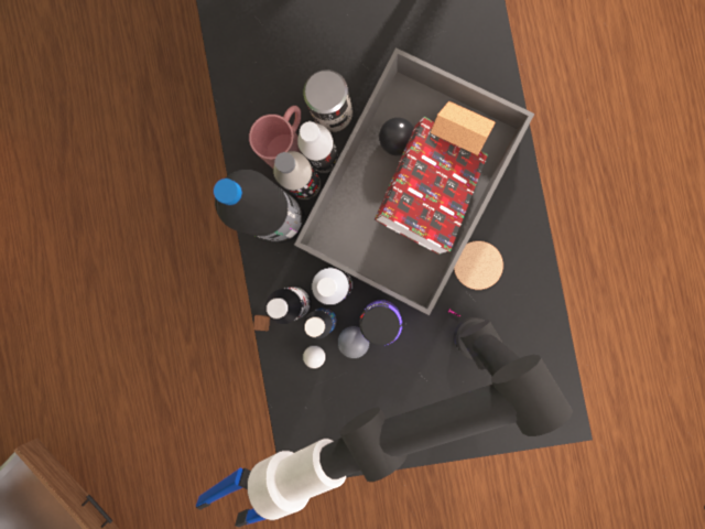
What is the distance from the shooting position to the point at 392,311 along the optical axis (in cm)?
74.6

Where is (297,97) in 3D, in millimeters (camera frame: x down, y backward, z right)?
(-318, -882, -104)

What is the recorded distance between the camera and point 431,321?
33.65 inches

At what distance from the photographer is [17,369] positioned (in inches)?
63.96

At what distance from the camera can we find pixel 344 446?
1.757 ft

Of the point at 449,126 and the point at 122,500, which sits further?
the point at 122,500

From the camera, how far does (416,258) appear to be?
2.808 ft

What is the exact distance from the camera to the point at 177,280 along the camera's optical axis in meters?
1.585

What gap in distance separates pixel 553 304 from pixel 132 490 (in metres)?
1.514

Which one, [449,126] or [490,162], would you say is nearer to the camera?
[449,126]

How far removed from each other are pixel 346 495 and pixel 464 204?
115.9 cm

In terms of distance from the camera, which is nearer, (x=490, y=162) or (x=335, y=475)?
(x=335, y=475)

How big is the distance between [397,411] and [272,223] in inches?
16.90

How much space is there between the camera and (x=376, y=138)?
86.6 centimetres

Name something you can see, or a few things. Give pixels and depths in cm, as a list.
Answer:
- ball (353, 343): 80.8 cm
- bottle (317, 147): 74.1 cm

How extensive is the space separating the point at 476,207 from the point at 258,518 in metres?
0.617

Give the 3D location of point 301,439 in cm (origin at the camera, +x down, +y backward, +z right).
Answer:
(32.8, -86.9, -9.6)

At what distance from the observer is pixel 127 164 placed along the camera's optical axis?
5.274 feet
